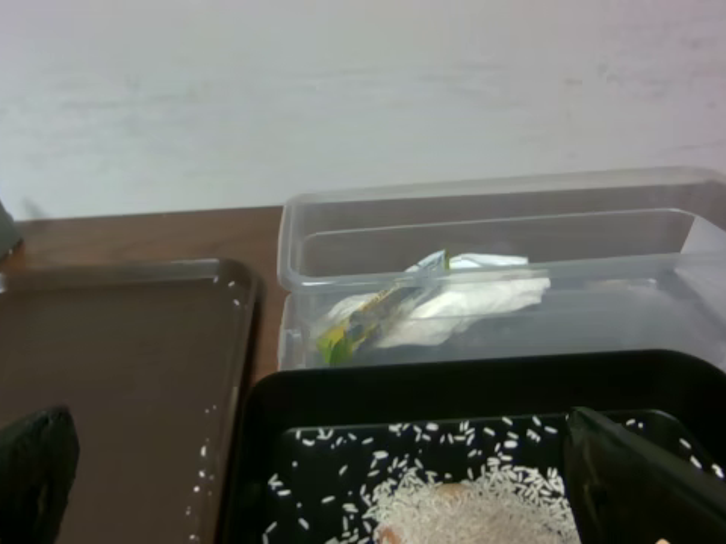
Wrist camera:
> Tell me the distance between the camera and the spot at pixel <422, 40>.
It's 52.3 cm away.
> Camera distance of the spot at pixel <567, 185>?
I'd say 39.4 cm.
> Find the distance between the spot at pixel <685, 351> and the camera.
It's about 33.2 cm away.
